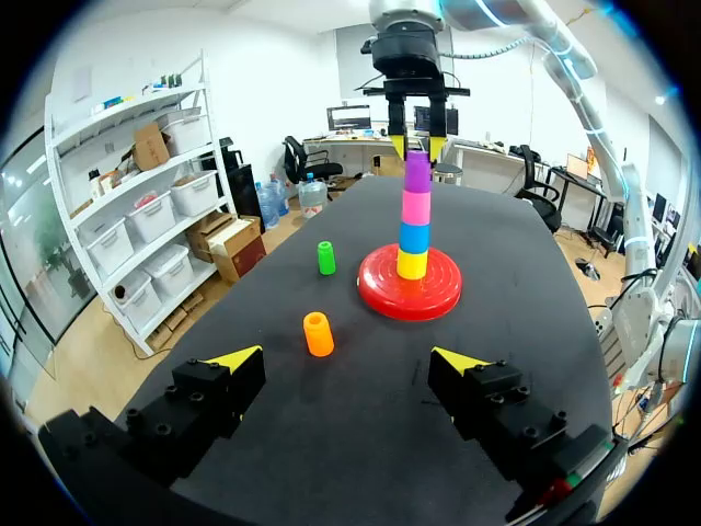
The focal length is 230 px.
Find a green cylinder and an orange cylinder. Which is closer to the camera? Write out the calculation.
Green cylinder: at (326, 260), depth ≈ 40.1 cm
Orange cylinder: at (318, 331), depth ≈ 25.1 cm
Comparison: 25.1 < 40.1
Closer to the camera: orange cylinder
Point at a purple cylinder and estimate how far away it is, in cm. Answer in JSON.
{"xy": [417, 174], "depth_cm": 26.8}
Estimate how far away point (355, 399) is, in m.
0.226
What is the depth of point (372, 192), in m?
0.792
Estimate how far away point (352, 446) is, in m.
0.180
